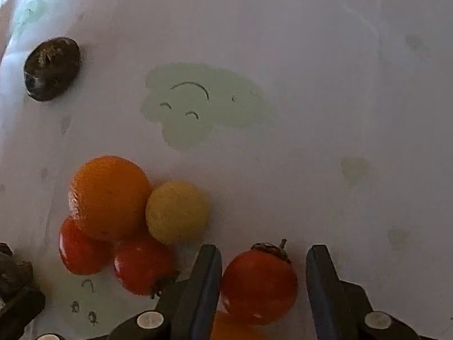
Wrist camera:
Which direction must the red tomato at (84, 255) be moved, horizontally, to be centred in the photograph?
=> right
in the photo, does the orange fruit at (109, 192) have to go down or up to get to the red tomato at (84, 255)?
=> down
Hey, how would you shift the small tan-green fruit at (178, 210) so it ends up where the orange fruit at (109, 192) is? Use the camera's left/right, up/down and forward/back. Use mm.
=> 30 to the left / 7 up / 0 back
